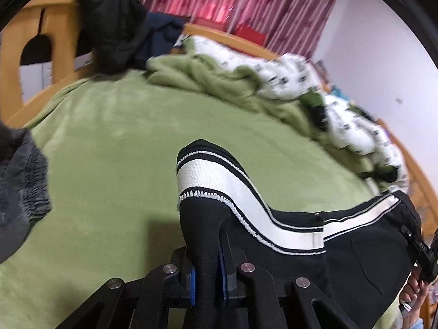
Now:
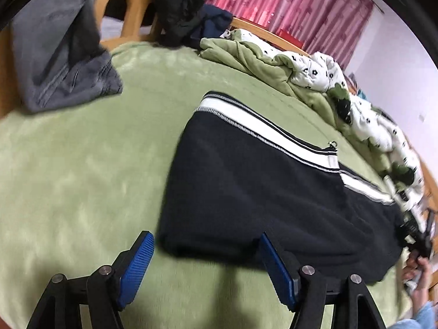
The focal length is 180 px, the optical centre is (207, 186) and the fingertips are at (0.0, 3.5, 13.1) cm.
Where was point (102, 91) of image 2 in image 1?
[30, 220]
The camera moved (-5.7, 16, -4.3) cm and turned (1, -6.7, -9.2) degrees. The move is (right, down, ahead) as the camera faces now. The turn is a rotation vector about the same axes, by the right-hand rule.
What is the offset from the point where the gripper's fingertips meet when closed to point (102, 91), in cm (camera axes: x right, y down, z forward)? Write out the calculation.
Match in image 1: (30, 220)
Lens distortion: too large to triangulate
Depth ≈ 21.8 cm
Right of the camera ≈ -16.5 cm
Down from the camera ≈ -15.1 cm
Offset = (right, down, depth) - fingertips = (-16.5, -15.1, 21.8) - (0.0, 3.5, 13.1) = (-16.5, -18.6, 8.7) cm
Is that point where the fingertips would close? no
